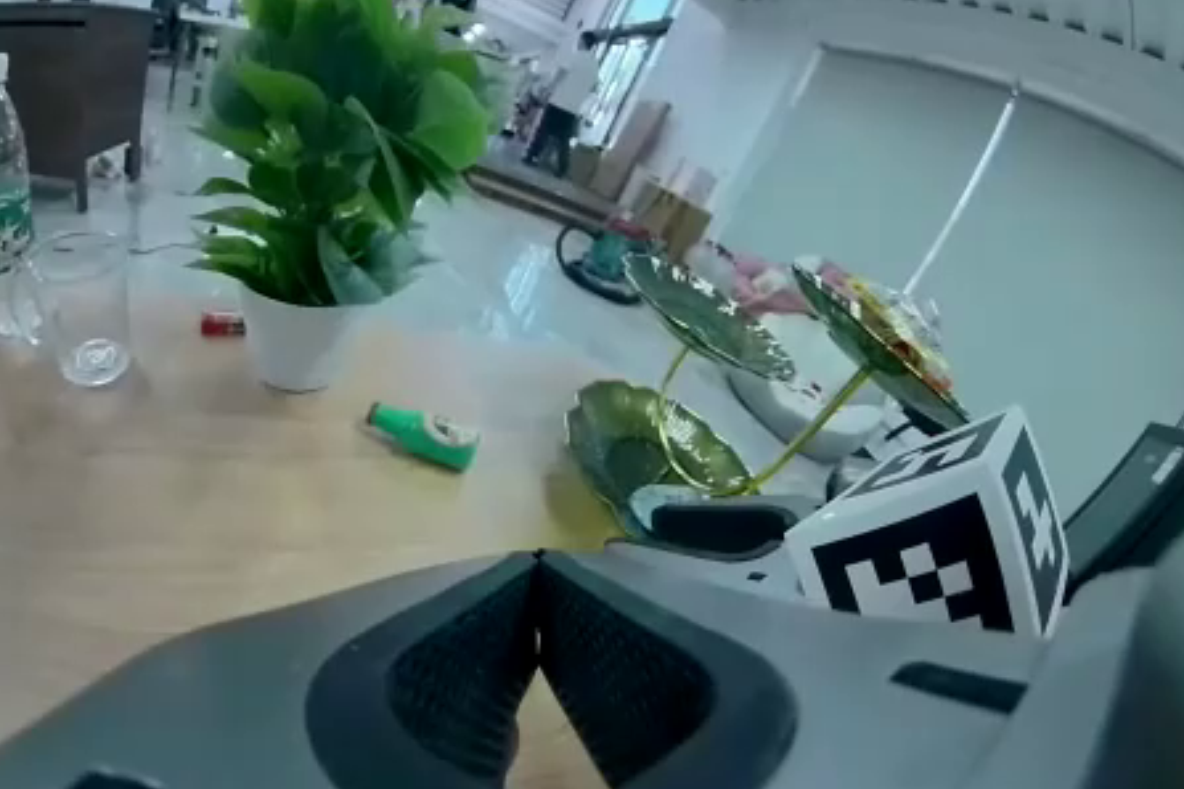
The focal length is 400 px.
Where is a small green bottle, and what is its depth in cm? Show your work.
Position in the image: (430, 438)
Opposite edges: (368, 414), (475, 454)
Span in pixels = sqrt((475 - 368)**2 + (454 - 414)**2) = 114 px
Actual span ~ 9.3 cm
Distance = focal length * actual span / span in pixels = 400 * 9.3 / 114 = 32.6 cm
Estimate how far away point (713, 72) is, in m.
3.39
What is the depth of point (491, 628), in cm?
8.2
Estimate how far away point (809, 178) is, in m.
2.67
